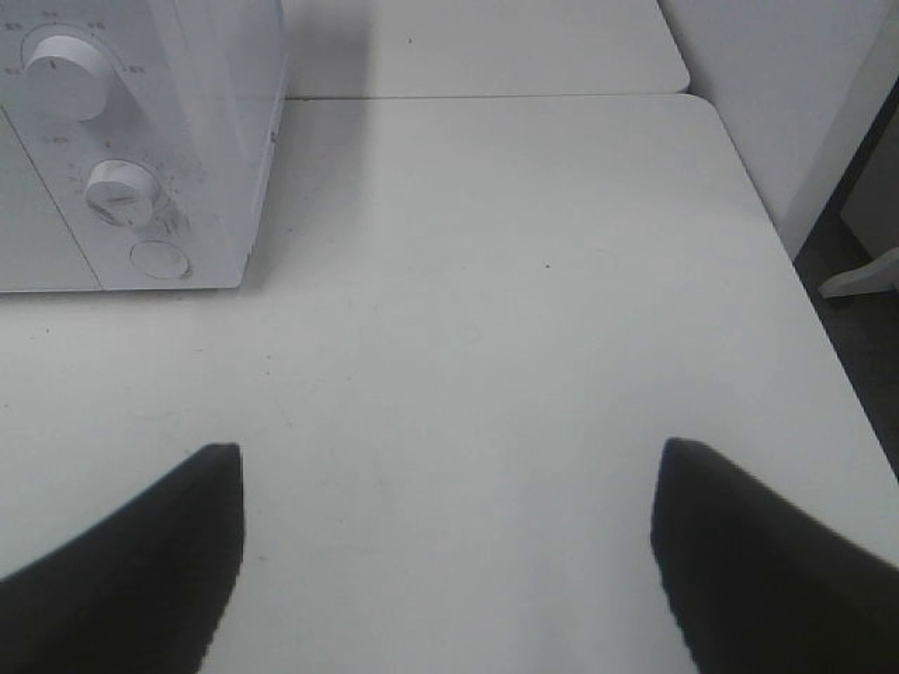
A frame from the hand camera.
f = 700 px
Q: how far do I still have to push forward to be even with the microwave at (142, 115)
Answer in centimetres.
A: 28.5 cm.
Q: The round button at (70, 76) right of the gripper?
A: No.
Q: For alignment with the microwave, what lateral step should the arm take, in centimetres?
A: Left: 15.5 cm.
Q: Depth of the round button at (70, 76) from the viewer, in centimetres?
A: 33.4 cm.
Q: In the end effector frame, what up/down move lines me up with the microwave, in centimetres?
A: Up: 3.5 cm.
